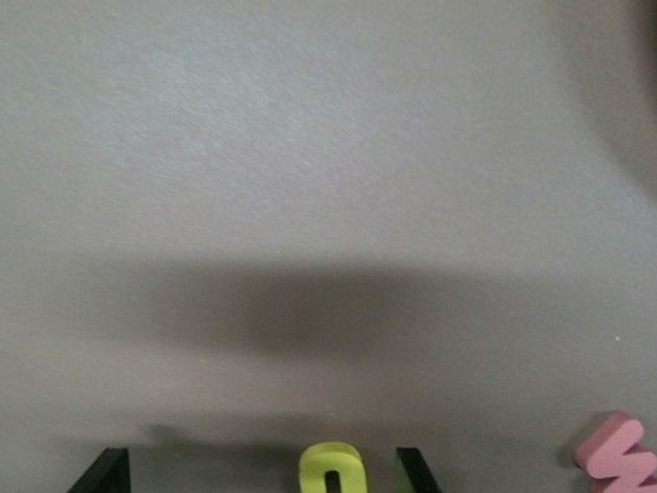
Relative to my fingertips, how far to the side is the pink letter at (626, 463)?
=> right 12.9cm
